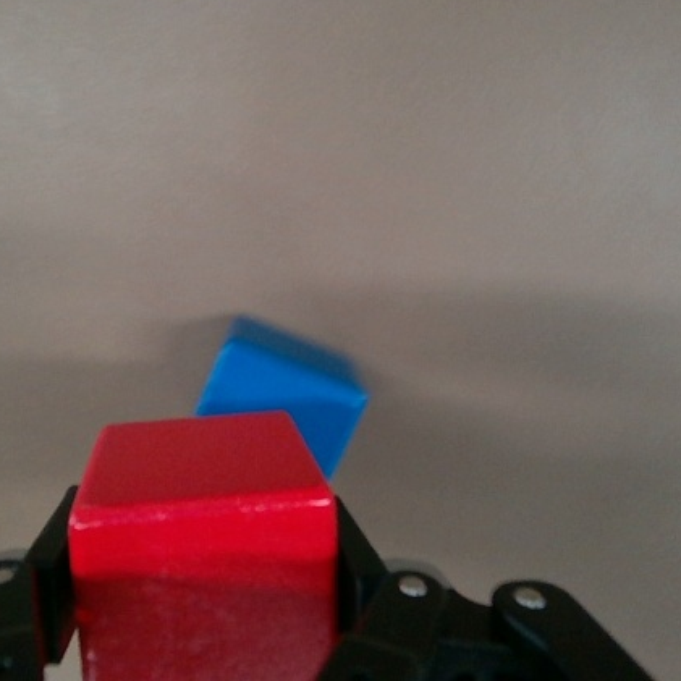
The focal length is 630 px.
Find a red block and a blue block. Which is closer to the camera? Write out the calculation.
Red block: pixel (206, 518), depth ≈ 12.3 cm
Blue block: pixel (267, 369), depth ≈ 20.2 cm
Comparison: 12.3 < 20.2
Closer: red block
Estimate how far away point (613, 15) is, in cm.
22.4
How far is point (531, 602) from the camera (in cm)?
10.4
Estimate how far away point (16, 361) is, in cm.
25.3
